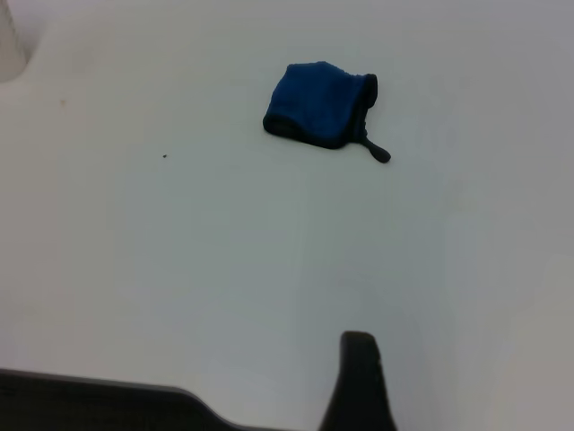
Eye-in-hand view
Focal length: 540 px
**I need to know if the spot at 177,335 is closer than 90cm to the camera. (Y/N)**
Y.

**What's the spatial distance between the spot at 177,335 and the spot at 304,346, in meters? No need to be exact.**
0.11m.

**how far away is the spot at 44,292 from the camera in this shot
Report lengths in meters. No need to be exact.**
0.50m.

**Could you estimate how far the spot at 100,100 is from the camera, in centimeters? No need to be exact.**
63cm.

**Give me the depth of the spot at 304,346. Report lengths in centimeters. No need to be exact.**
48cm.

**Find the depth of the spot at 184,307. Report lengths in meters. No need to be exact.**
0.49m.

